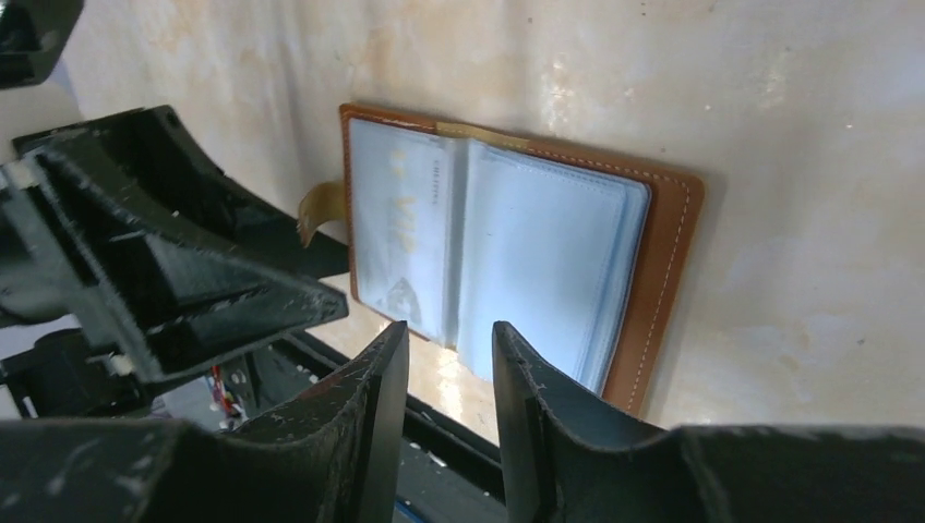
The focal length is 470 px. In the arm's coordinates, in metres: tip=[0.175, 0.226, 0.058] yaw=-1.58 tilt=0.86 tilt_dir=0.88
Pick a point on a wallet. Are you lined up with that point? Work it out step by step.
Wallet: pixel (525, 231)
Going straight down, the gripper lands at: (523, 291)
Offset right in the picture: about 0.000 m
Offset up in the picture: about 0.024 m
Picture right, in the arm's axes = (cos(yaw), sin(yaw)) = (cos(-1.58), sin(-1.58)) = (-0.009, -1.000)
Picture up, in the arm's axes = (-sin(yaw), cos(yaw)) = (1.000, -0.009)
Move = offset right * picture right + offset up * picture up = 0.000 * (-0.009, -1.000) + 0.024 * (1.000, -0.009) = (0.024, 0.000) m
Target = tip + move = (0.175, 0.226) + (0.024, 0.000) = (0.199, 0.226) m
Distance to move = sqrt(0.024^2 + 0.000^2) = 0.024 m
Lined up (within 0.02 m)? 0.024 >= 0.02, so no
